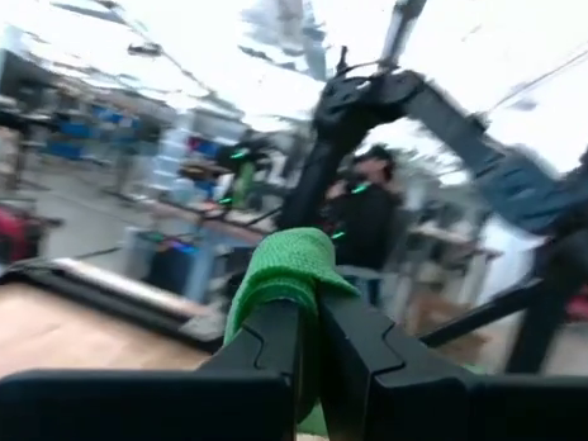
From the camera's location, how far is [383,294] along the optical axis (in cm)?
238.4

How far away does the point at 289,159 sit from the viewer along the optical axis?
3.479 m

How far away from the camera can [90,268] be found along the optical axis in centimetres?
77.0

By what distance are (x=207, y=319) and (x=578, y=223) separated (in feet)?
1.657

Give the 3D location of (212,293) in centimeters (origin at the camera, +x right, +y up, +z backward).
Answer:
(-46.0, -40.7, -226.6)

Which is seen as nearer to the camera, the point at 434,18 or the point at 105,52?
the point at 434,18

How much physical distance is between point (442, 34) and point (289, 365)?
4391 millimetres

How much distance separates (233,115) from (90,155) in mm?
1777

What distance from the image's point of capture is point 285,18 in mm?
4663

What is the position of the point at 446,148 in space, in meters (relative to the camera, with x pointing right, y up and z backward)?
(0.157, 0.074, -0.436)

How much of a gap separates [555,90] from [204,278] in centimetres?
348.6

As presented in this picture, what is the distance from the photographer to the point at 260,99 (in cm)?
510.1

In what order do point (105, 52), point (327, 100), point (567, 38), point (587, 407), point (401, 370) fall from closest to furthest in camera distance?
1. point (587, 407)
2. point (401, 370)
3. point (327, 100)
4. point (567, 38)
5. point (105, 52)

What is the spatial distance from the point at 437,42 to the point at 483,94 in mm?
645

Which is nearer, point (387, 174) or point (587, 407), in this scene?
point (587, 407)

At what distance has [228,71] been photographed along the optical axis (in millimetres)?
5037

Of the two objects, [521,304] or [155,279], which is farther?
[155,279]

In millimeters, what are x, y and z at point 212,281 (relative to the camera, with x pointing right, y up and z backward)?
(-458, -341, -2254)

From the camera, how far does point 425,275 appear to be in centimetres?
411.9

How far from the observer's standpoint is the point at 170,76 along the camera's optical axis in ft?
15.908

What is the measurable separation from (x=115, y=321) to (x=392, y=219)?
6.443ft

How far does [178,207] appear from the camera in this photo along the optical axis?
2243 millimetres

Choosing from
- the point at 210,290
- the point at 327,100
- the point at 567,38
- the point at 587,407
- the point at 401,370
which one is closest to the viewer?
the point at 587,407
